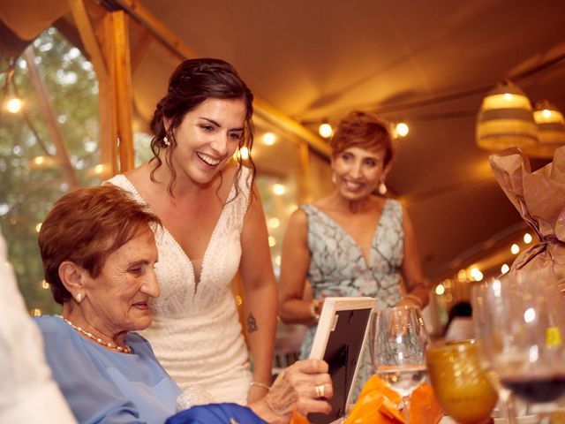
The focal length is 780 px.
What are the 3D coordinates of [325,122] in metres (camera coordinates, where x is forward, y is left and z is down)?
(6.10, -0.33, -0.70)

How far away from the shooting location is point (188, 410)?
42.6 inches

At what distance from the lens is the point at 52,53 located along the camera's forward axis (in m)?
3.24

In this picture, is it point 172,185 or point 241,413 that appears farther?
point 172,185

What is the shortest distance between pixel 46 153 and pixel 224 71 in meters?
1.25

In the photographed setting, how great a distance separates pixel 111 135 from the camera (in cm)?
338

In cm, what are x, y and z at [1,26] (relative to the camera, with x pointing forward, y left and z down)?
(288, 103, -68)

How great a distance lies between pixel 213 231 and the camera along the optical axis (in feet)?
8.09

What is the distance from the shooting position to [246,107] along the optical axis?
2285 millimetres

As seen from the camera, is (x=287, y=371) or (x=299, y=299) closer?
(x=287, y=371)

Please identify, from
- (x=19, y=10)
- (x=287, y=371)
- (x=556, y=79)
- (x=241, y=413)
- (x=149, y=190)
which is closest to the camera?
(x=241, y=413)

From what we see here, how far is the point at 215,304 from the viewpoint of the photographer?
7.98ft

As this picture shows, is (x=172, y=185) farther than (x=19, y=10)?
No

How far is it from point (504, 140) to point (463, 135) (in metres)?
0.74

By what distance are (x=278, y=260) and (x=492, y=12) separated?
231 centimetres

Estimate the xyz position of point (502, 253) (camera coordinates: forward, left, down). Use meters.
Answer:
(4.07, -1.14, 0.21)

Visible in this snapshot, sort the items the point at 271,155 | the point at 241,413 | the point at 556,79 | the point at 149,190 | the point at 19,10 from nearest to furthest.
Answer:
the point at 241,413 → the point at 149,190 → the point at 19,10 → the point at 556,79 → the point at 271,155

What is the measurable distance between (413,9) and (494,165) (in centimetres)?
310

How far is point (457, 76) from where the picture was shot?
205 inches

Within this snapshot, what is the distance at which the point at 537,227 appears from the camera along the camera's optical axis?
5.49ft

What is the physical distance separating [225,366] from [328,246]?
33.4 inches

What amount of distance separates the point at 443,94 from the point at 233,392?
3.56 meters

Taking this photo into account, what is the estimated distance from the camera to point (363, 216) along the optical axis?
321cm
